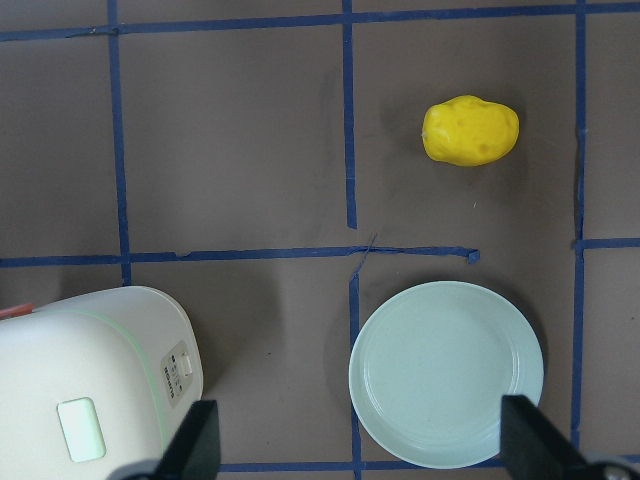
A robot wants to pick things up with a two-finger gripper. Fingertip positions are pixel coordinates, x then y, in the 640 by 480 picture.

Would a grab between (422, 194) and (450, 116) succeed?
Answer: No

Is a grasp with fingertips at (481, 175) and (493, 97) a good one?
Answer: Yes

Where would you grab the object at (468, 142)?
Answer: [[456, 176], [477, 90]]

